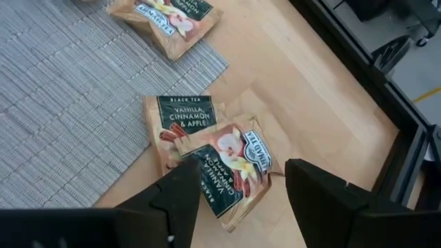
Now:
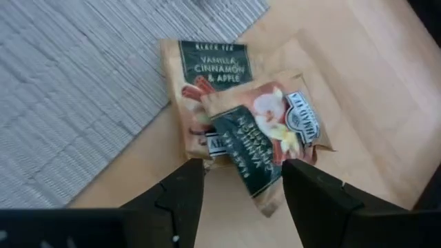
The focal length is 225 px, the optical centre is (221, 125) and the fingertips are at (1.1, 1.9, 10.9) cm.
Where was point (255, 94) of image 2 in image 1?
[219, 135]
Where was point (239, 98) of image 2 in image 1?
[205, 139]
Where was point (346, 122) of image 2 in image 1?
[296, 151]
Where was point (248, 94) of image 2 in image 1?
[213, 135]
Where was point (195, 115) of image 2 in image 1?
[171, 154]
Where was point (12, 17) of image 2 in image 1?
[24, 84]
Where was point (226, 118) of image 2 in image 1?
[195, 155]
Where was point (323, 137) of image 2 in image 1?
[275, 165]
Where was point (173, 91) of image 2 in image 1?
[153, 135]
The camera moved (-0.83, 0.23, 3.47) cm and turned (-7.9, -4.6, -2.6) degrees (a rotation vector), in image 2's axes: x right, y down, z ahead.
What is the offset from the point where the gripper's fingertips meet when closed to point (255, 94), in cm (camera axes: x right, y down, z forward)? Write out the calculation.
Match in image 1: (219, 135)
Lens distortion: small
Corrected for the turn = (219, 135) rotated by (7.9, 4.6, 2.6) degrees = (237, 104)
Shift in x = 237 − 255 = -18 px
Pixels from centre = 237 − 221 = 16 px
Depth = (focal length × move right − pixels from centre × move ahead) / shift = (225 × (-0.83) − 16 × 3.47) / (-18) = (-186.75 − 55.52) / (-18) = -242.27 / (-18) = 13.5 cm
Right of the camera = (x − centre x) × depth / focal length = (255 − 221) × 13.5 / 225 = 2.0 cm
Down from the camera = (y − centre y) × depth / focal length = (94 − 125) × 13.5 / 225 = -1.9 cm
From the fingertips = (right, down, depth) − fingertips = (2.0, -1.9, 13.5) − (1.1, 1.9, 10.9) = (0.9, -3.8, 2.6) cm
Is that point where the fingertips would close? no
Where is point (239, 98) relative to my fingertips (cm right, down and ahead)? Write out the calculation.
Match in image 1: (205, 139)
Lens distortion: small
Corrected for the turn = (205, 139) rotated by (7.9, 4.6, 2.6) degrees = (223, 108)
Shift in x = 223 − 239 = -16 px
Pixels from centre = 223 − 221 = 2 px
Depth = (focal length × move right − pixels from centre × move ahead) / shift = (225 × (-0.83) − 2 × 3.47) / (-16) = (-186.75 − 6.94) / (-16) = -193.69 / (-16) = 12.1 cm
Right of the camera = (x − centre x) × depth / focal length = (239 − 221) × 12.1 / 225 = 1.0 cm
Down from the camera = (y − centre y) × depth / focal length = (98 − 125) × 12.1 / 225 = -1.5 cm
From the fingertips = (right, down, depth) − fingertips = (1.0, -1.5, 12.1) − (1.1, 1.9, 10.9) = (-0.1, -3.4, 1.2) cm
Is that point where the fingertips would close? no
